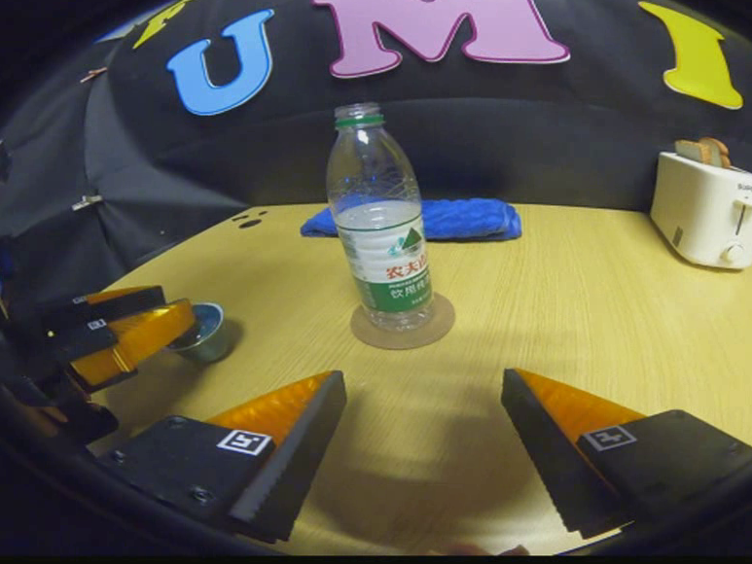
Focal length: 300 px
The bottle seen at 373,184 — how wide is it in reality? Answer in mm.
58 mm
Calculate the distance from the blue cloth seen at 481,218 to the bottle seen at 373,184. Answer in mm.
271 mm
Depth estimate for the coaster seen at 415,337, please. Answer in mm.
254 mm
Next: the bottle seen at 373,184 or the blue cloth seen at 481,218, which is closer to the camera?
The bottle
